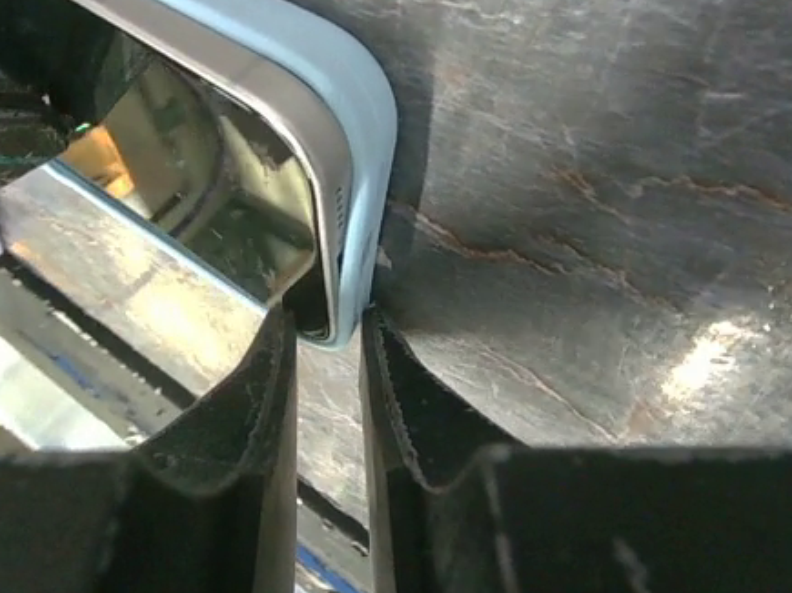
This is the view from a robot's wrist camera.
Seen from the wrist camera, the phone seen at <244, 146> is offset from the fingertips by 13 mm left.
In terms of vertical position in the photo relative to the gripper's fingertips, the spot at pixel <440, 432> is further down.
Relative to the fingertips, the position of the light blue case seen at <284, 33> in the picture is higher.
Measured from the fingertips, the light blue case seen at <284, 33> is 69 mm away.
